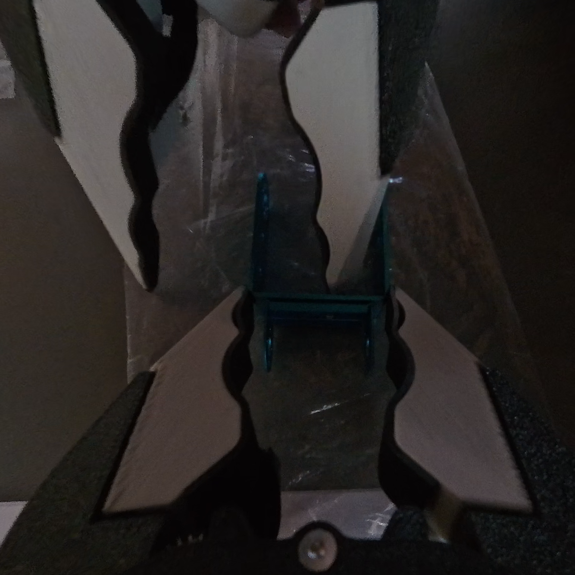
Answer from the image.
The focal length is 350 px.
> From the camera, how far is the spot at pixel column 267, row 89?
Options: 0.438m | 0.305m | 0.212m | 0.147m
0.212m
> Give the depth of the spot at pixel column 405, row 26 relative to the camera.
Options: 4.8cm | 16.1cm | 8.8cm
8.8cm
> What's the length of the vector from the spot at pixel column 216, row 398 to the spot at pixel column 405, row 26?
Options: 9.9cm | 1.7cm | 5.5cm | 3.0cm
9.9cm
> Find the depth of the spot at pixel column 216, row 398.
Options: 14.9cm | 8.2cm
8.2cm
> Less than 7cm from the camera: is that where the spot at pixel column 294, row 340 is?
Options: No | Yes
No
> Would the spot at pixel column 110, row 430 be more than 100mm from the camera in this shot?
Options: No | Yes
No
